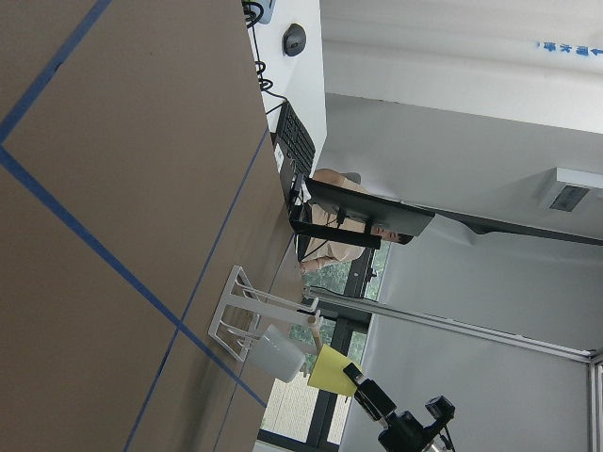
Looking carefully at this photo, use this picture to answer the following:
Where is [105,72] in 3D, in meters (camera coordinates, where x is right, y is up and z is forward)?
(-0.173, 0.137, 0.386)

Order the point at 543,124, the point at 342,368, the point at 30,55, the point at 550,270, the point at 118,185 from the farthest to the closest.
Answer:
the point at 550,270 > the point at 543,124 > the point at 342,368 > the point at 118,185 > the point at 30,55

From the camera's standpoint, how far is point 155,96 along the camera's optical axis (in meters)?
0.46

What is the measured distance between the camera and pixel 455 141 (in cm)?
248.0

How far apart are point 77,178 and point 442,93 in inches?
89.89

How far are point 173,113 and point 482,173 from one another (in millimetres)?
2496

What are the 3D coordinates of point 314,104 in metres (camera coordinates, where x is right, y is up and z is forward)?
(0.043, 0.434, 1.526)

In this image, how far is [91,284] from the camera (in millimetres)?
427

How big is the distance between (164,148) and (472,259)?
2.81m

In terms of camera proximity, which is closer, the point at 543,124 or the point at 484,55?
the point at 543,124

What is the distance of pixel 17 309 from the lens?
0.34m

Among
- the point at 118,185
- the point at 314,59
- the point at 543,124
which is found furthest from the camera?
the point at 543,124

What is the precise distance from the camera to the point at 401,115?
7.947ft

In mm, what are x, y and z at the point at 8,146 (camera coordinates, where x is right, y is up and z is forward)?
(-207, 58, 307)

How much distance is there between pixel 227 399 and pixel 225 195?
0.48 meters

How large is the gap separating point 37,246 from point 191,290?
12.28 inches

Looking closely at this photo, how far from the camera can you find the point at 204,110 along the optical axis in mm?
574

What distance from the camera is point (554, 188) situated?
96.70 inches

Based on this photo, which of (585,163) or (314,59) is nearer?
(314,59)

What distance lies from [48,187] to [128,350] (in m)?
0.24

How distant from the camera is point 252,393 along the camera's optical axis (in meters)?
1.12

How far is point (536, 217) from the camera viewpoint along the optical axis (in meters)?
2.88
